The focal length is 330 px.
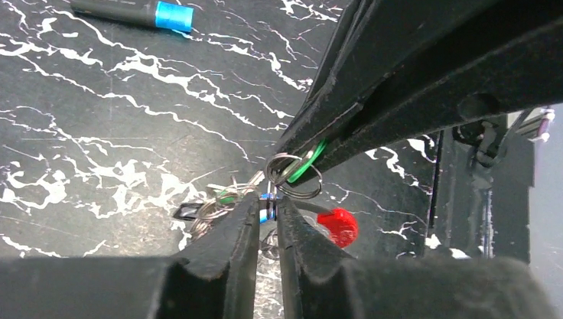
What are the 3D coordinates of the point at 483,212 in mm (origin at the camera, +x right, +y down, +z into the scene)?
(215, 56, 356)

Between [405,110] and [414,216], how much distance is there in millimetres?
264

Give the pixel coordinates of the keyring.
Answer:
(295,178)

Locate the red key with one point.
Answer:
[337, 226]

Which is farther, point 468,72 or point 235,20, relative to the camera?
point 235,20

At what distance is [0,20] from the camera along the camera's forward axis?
0.880 feet

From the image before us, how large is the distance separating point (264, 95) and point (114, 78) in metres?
0.135

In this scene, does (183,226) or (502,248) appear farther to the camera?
(502,248)

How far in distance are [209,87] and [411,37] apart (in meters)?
0.251

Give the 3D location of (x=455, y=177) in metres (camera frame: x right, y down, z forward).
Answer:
(0.189, 0.020, 0.362)

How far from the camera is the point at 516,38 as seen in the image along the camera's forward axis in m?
0.067

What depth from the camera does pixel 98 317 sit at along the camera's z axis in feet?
0.096

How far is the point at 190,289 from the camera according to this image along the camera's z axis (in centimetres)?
3.8

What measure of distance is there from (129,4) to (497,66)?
312mm

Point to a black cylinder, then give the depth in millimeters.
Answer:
(128, 12), 293 millimeters

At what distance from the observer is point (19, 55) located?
0.263 m

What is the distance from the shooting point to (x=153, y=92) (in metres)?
0.288

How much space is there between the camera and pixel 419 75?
89 mm

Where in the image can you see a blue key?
[265,205]

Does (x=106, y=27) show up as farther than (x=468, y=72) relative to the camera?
Yes

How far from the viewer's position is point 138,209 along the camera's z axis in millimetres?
253
